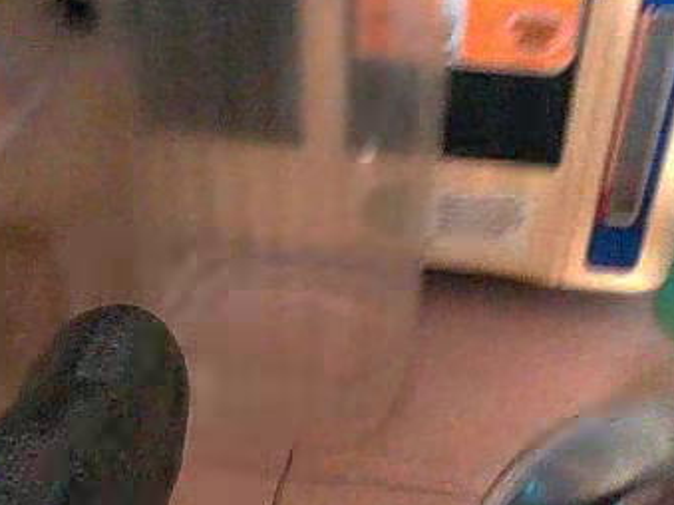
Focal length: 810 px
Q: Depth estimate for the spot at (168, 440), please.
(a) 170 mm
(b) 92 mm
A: (b)
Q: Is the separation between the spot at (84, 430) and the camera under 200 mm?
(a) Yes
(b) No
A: (a)
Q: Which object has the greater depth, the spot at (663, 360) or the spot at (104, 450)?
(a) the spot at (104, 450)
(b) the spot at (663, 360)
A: (b)
